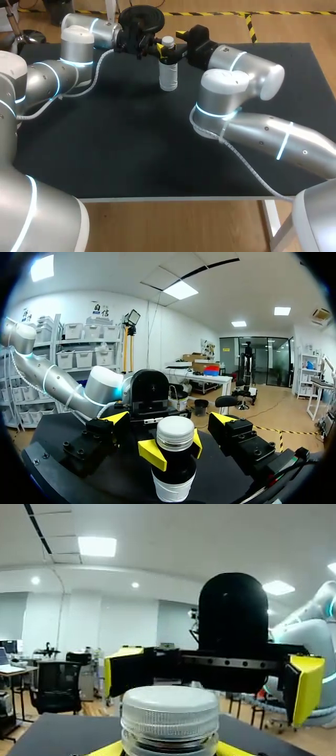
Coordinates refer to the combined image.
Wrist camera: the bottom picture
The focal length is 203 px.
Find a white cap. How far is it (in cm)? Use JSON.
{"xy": [170, 721], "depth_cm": 6.8}
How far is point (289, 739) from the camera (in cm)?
231.5
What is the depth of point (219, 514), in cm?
151.4
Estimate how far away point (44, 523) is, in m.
1.51
